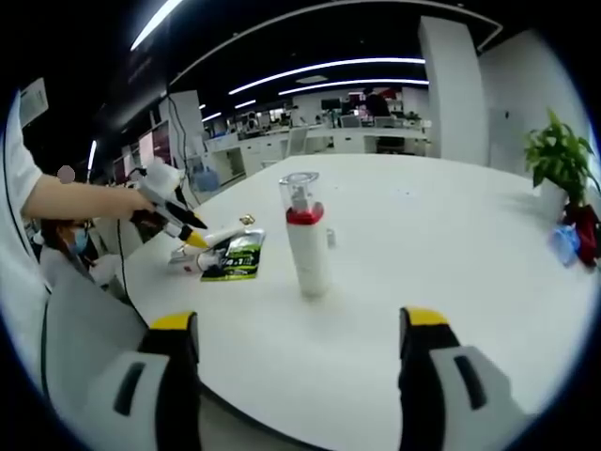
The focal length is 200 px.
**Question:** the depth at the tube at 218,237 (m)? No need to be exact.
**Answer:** About 0.40 m

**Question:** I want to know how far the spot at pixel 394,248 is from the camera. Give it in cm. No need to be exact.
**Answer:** About 32 cm

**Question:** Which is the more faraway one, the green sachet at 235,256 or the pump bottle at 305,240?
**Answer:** The green sachet

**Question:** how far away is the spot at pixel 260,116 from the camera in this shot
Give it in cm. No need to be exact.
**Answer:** About 469 cm

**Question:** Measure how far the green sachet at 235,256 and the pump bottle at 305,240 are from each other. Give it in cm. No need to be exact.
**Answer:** About 21 cm

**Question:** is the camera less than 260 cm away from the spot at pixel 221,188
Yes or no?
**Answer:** No

